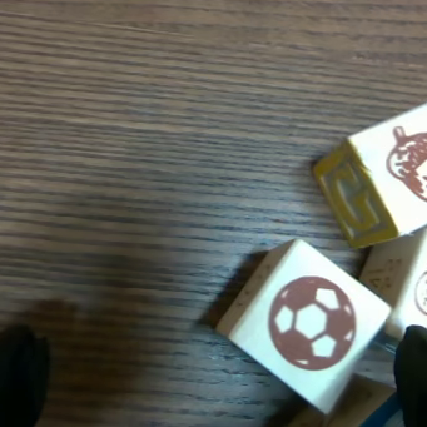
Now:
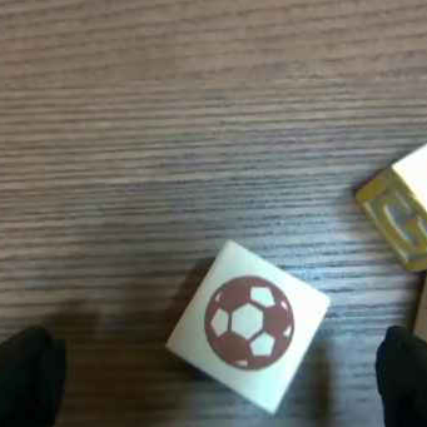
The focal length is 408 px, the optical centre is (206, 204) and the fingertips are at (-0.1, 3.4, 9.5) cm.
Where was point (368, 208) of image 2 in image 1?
[323, 181]
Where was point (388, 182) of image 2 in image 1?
[344, 154]
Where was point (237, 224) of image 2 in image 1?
[192, 180]
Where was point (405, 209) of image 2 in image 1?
[355, 183]
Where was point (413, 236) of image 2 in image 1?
[360, 211]
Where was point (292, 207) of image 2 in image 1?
[249, 171]
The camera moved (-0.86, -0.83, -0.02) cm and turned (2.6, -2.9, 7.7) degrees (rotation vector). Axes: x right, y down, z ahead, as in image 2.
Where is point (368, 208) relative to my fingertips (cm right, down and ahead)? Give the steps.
In image 1: (323, 181)
Lens distortion: small
With the camera's turn undone = (323, 181) rotated by (-2.6, 2.9, -7.7) degrees = (342, 182)
Parallax in x = 342 - 368 = -26 px
Pixels from centre = 342 - 206 = 136 px
Depth = (focal length · move right - pixels from centre · move ahead) / parallax = (408 · (-0.86) - 136 · (-0.02)) / (-26) = (-350.88 - (-2.72)) / (-26) = -348.16 / (-26) = 13.4 cm
Right of the camera = (x - centre x) · depth / focal length = (368 - 206) · 13.4 / 408 = 5.3 cm
Down from the camera = (y - centre y) · depth / focal length = (208 - 204) · 13.4 / 408 = 0.1 cm
Offset = (right, down, depth) - fingertips = (5.3, 0.1, 13.4) - (-0.1, 3.4, 9.5) = (5.4, -3.3, 3.9) cm
If I closed now, would that point be between the fingertips? no
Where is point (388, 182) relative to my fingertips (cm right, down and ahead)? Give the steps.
In image 1: (344, 154)
Lens distortion: small
With the camera's turn undone = (344, 154) rotated by (-2.6, 2.9, -7.7) degrees = (360, 152)
Parallax in y = 152 - 182 = -30 px
Pixels from centre = 152 - 204 = -52 px
Depth = (focal length · move down - pixels from centre · move ahead) / parallax = (408 · (-0.83) - (-52) · (-0.02)) / (-30) = (-338.64 - 1.04) / (-30) = -339.68 / (-30) = 11.3 cm
Right of the camera = (x - centre x) · depth / focal length = (388 - 206) · 11.3 / 408 = 5.0 cm
Down from the camera = (y - centre y) · depth / focal length = (182 - 204) · 11.3 / 408 = -0.6 cm
Offset = (right, down, depth) - fingertips = (5.0, -0.6, 11.3) - (-0.1, 3.4, 9.5) = (5.1, -4.0, 1.8) cm
If I closed now, would that point be between the fingertips? no
